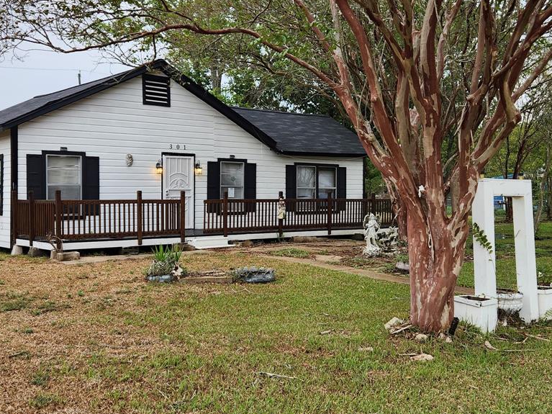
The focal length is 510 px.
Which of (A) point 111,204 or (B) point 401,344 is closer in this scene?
(B) point 401,344

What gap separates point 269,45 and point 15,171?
9.01m

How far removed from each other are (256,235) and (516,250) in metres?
9.35

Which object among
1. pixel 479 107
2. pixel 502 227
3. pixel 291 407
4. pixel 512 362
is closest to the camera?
pixel 291 407

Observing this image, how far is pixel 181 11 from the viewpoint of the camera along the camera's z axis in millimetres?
8118

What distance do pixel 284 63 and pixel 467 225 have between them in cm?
640

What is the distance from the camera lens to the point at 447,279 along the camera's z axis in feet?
16.3

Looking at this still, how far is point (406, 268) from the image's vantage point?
9.37m

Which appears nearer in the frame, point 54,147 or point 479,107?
point 479,107

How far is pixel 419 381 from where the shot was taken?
3.91 meters

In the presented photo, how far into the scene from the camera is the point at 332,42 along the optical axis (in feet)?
21.5

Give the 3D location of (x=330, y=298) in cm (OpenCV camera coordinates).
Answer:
(76, 127, 703)

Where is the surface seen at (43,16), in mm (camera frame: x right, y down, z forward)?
(-2700, -2215, 6007)

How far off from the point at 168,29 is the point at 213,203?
8386 millimetres

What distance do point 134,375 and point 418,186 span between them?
10.5 ft

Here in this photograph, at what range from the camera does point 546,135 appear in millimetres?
15834

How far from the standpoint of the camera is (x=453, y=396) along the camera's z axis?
11.9 ft

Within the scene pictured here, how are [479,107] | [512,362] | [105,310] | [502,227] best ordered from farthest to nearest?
[502,227] → [105,310] → [479,107] → [512,362]

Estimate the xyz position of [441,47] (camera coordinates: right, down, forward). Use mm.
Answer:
(1838, -1764, 5673)

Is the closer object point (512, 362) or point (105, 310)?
point (512, 362)

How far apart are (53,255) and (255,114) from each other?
30.6 ft

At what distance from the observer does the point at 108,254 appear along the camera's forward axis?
12179mm

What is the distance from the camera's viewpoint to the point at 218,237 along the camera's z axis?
1356 centimetres
